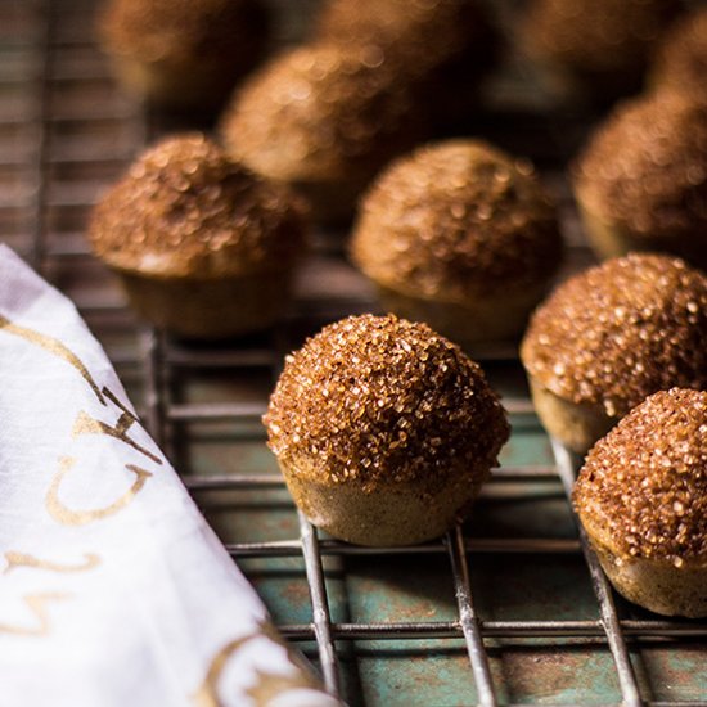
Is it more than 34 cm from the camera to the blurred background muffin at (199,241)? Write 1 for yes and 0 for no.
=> 1
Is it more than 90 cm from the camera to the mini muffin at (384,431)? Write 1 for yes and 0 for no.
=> 0
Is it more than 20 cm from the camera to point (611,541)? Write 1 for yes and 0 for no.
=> 1
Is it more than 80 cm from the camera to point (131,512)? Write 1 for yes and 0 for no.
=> 0
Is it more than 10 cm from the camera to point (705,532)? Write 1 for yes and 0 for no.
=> 1
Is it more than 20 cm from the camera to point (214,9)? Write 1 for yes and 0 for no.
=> 1
